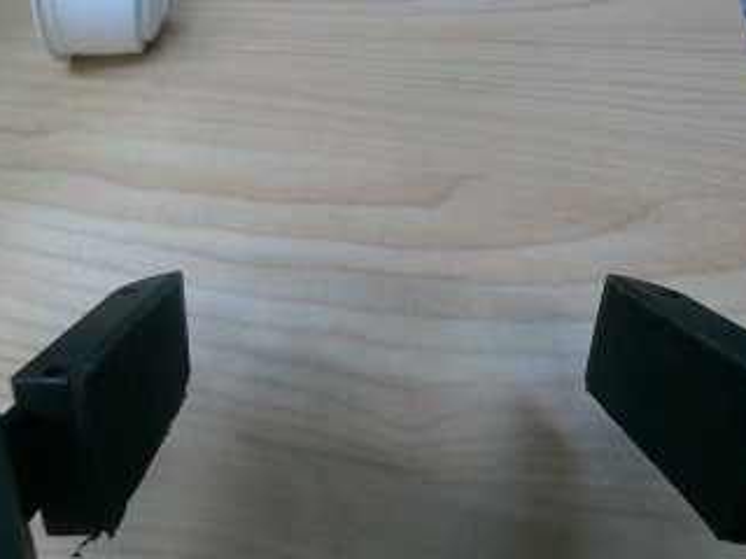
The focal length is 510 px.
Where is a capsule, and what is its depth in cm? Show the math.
Position in the image: (103, 26)
Edges: (38, 30), (159, 30)
Apparent span = 159 - 38 = 121 px
Actual span ≈ 3.7 cm
Depth = focal length * actual span / apparent span = 510 * 3.7 / 121 = 15.6 cm
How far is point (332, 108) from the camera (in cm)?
16.3
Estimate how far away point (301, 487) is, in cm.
10.6
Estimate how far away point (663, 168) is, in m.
0.145
